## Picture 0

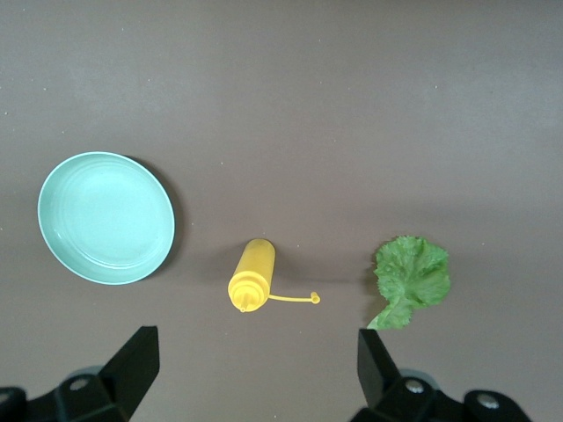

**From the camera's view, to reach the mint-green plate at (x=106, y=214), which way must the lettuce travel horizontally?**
left

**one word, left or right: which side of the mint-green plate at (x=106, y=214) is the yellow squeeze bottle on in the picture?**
right

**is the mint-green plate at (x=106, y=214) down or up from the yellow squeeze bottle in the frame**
up

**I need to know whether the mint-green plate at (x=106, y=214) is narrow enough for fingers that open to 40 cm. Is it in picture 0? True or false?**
true

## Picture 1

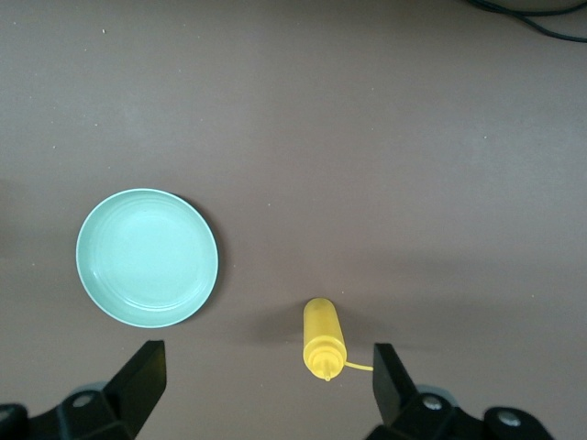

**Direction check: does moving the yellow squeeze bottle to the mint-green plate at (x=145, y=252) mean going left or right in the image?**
left

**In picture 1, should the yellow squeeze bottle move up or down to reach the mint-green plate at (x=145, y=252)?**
up

